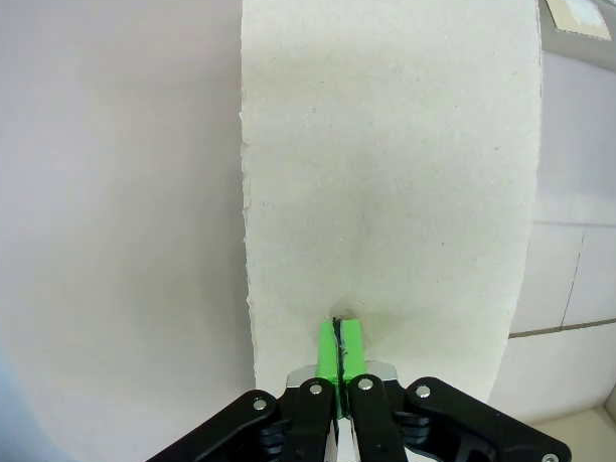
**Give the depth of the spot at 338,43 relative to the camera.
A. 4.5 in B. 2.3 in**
A

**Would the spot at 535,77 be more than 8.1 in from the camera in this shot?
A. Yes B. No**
B

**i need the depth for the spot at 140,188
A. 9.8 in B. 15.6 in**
A

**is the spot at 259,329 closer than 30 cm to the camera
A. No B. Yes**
B

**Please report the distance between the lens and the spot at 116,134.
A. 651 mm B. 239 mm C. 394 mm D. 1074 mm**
B

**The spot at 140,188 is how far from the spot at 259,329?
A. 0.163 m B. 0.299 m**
A

